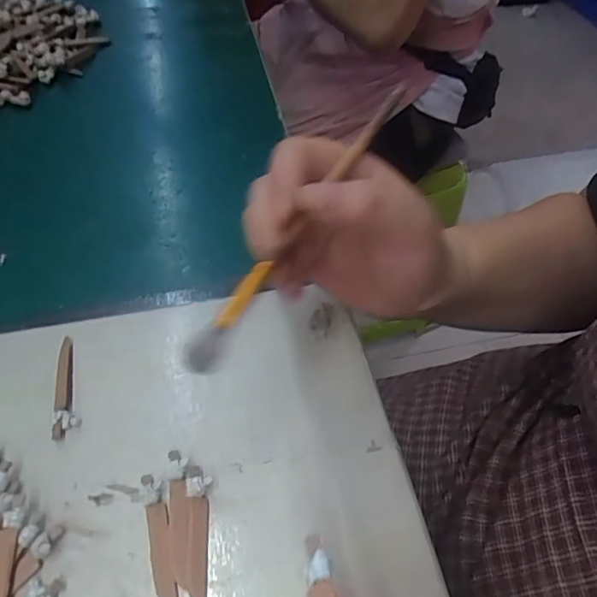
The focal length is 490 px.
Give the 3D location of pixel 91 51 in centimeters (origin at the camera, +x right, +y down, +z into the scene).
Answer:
(-19.6, -23.5, 46.5)

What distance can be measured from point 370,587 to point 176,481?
0.100 meters

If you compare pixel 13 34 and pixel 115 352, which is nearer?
pixel 115 352

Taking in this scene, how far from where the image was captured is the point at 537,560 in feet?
0.934

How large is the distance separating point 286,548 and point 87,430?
117 mm

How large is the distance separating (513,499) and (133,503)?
23.6 centimetres

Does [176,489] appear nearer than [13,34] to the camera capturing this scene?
Yes

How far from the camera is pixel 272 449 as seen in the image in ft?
0.806

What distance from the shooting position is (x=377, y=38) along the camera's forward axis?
501 millimetres

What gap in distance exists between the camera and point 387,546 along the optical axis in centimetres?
22.2

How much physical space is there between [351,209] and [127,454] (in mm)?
164

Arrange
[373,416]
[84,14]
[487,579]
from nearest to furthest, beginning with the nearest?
[373,416] < [487,579] < [84,14]

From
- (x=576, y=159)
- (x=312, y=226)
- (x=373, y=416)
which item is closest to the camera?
(x=312, y=226)

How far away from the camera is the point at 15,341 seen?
284 mm

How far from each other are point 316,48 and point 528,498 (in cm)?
59.0

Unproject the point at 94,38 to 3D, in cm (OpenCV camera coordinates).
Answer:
(-20.1, -25.6, 48.2)

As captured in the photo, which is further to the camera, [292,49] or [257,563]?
[292,49]

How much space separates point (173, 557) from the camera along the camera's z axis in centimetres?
21.6

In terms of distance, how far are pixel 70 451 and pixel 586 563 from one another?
27.9cm

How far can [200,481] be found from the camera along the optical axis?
22.9cm

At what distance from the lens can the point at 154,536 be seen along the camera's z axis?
0.728ft

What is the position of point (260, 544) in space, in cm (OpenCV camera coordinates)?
(-1.7, 11.2, 22.3)

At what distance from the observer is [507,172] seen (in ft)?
4.934
